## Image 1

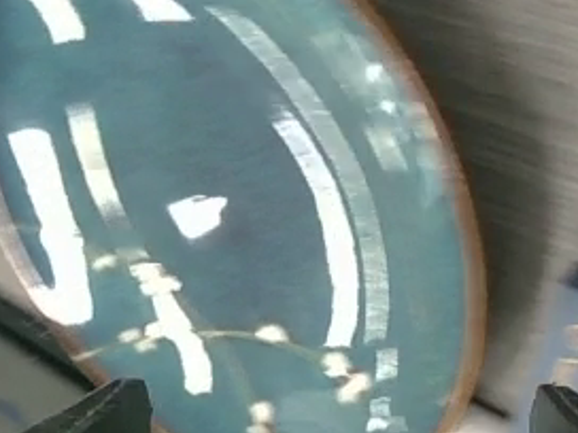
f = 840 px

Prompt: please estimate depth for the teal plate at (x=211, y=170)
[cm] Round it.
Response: 29

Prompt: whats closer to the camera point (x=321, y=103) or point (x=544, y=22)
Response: point (x=544, y=22)

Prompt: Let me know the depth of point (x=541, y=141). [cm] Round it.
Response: 21

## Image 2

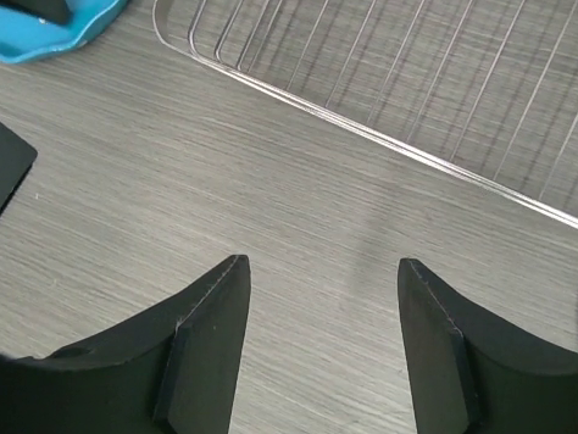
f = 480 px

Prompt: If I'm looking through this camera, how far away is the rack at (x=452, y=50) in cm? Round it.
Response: 32

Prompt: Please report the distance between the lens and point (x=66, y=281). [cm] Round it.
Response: 39

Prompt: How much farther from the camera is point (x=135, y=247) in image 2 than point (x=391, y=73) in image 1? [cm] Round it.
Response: 16

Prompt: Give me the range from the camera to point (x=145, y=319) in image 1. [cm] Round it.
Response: 33

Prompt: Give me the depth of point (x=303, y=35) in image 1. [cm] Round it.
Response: 23

